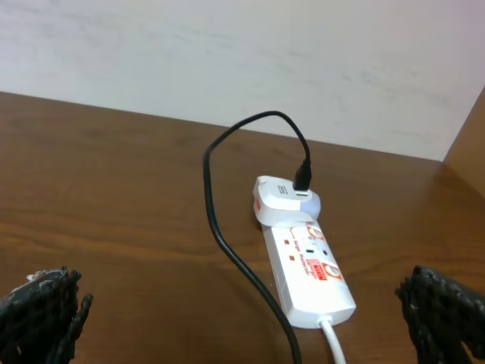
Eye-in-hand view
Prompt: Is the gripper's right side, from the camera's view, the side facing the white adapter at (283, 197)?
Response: yes

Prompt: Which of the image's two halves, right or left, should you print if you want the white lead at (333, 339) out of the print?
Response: left

